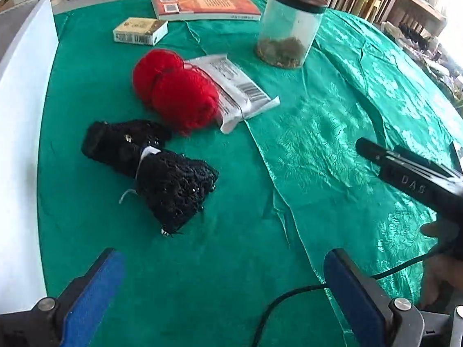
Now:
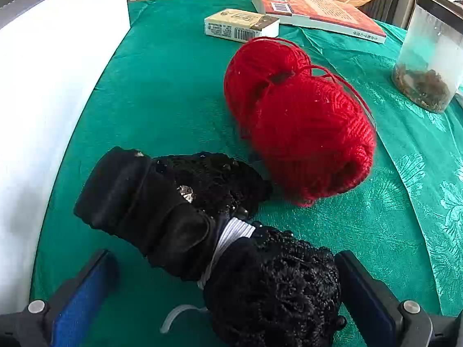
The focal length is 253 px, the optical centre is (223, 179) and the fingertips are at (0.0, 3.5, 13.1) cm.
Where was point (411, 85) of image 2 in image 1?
[271, 52]
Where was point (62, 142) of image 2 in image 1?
[36, 133]
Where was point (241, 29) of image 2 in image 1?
[139, 35]
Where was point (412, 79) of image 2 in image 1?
[273, 48]
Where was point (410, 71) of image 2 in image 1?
[274, 41]
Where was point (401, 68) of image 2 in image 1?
[263, 41]
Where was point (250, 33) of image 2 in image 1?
[145, 38]
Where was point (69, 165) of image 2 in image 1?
[44, 144]
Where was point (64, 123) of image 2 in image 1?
[36, 122]
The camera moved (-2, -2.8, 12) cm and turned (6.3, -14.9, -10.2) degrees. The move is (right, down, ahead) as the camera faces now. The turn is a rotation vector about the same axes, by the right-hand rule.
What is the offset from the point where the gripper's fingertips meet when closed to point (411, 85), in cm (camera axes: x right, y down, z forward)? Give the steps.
Match in image 1: (271, 52)
Lens distortion: too large to triangulate
Estimated depth ≈ 19.9 cm
Right of the camera ≈ 20.1 cm
Down from the camera ≈ -10.0 cm
From the fingertips = (right, down, depth) - fingertips = (20.1, -10.0, 19.9) - (0.0, 3.5, 13.1) = (20.1, -13.5, 6.8) cm
Between the fingers? no
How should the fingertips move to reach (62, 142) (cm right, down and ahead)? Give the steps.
Match in image 1: (36, 133)
Lens distortion: too large to triangulate
Estimated depth ≈ 14.2 cm
Right of the camera ≈ -10.6 cm
Down from the camera ≈ -2.5 cm
From the fingertips = (right, down, depth) - fingertips = (-10.6, -2.5, 14.2) - (0.0, 3.5, 13.1) = (-10.6, -6.0, 1.1) cm
Between the fingers? no
